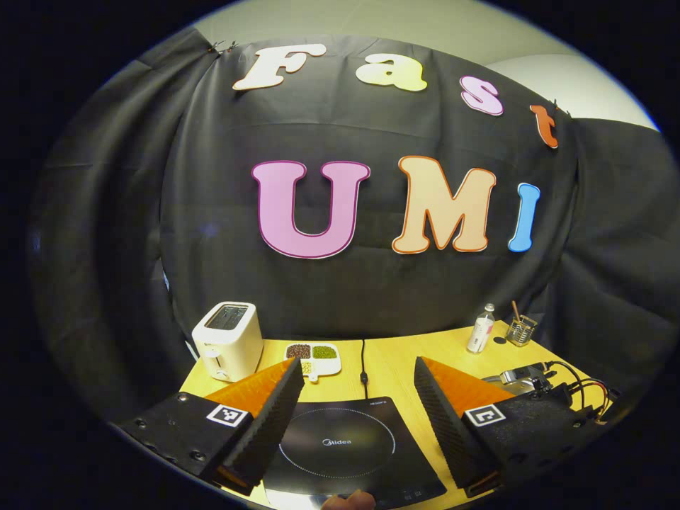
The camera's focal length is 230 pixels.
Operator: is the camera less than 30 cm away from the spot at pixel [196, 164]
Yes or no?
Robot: no
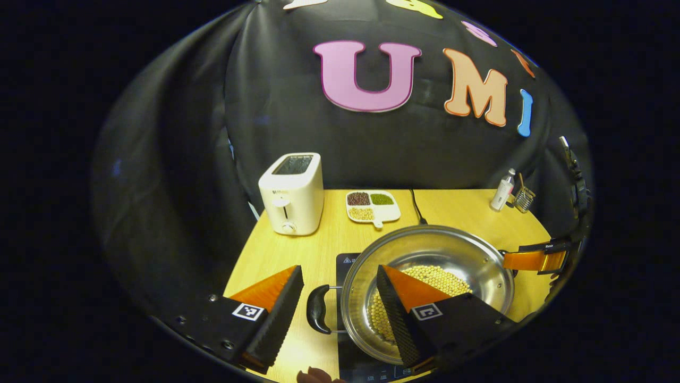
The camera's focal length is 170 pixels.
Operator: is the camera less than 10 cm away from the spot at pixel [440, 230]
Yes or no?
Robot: no
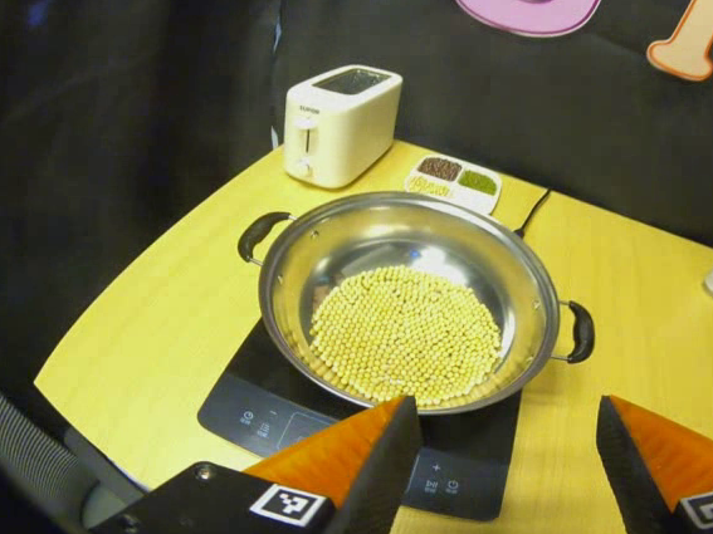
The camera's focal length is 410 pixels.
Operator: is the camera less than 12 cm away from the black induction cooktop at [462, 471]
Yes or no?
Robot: no
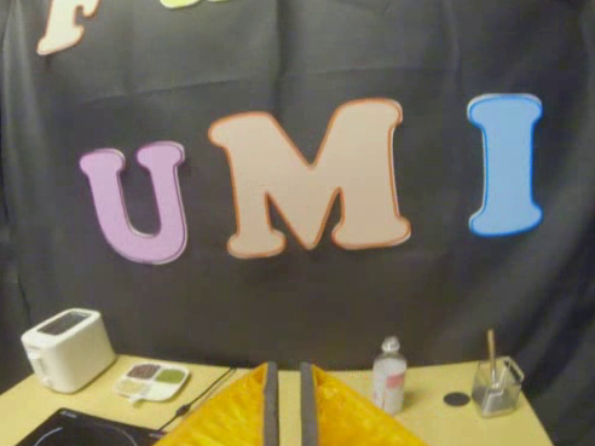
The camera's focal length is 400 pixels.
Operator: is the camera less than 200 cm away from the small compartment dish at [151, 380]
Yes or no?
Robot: yes
